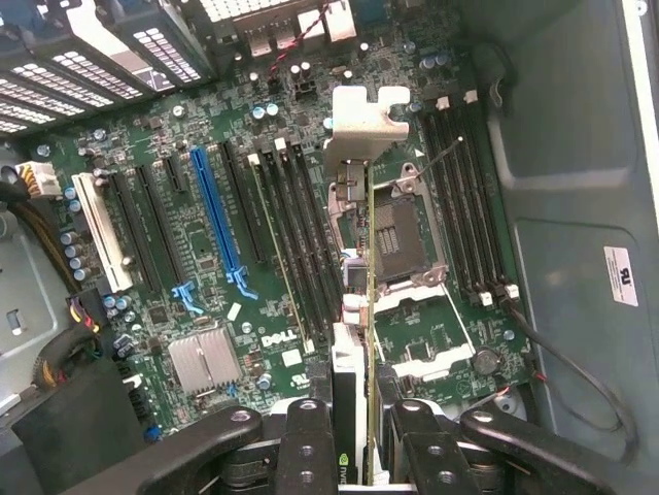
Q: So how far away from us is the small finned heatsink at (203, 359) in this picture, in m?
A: 0.300 m
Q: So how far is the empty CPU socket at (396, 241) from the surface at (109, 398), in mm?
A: 226 mm
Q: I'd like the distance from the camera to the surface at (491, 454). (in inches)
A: 3.8 in
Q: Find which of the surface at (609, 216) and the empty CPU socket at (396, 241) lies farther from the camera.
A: the empty CPU socket at (396, 241)
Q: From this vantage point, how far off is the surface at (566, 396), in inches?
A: 11.3 in
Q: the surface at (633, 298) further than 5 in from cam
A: yes
